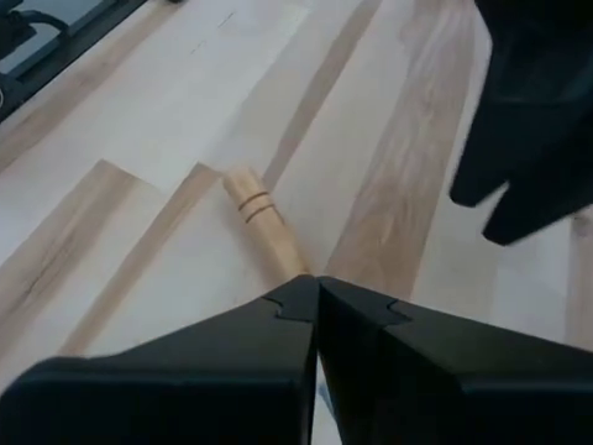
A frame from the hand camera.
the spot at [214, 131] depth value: 9.1 in
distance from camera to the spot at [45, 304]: 6.5 in
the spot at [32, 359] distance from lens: 6.1 in
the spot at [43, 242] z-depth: 7.0 in
